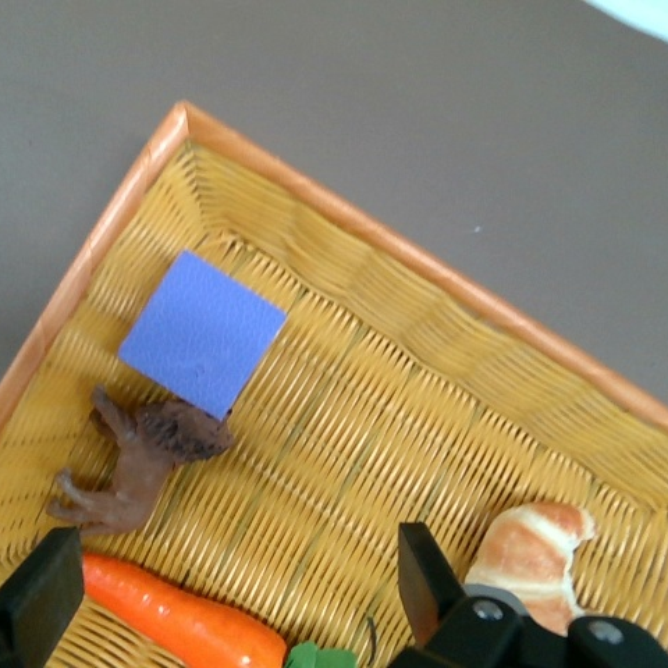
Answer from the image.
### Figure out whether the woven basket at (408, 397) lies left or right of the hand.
right

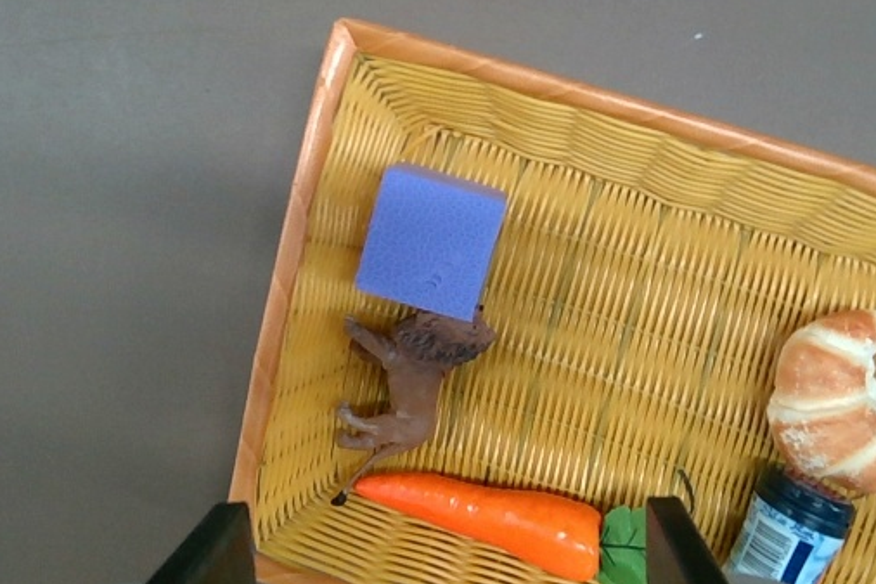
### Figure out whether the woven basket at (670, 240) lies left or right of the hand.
right

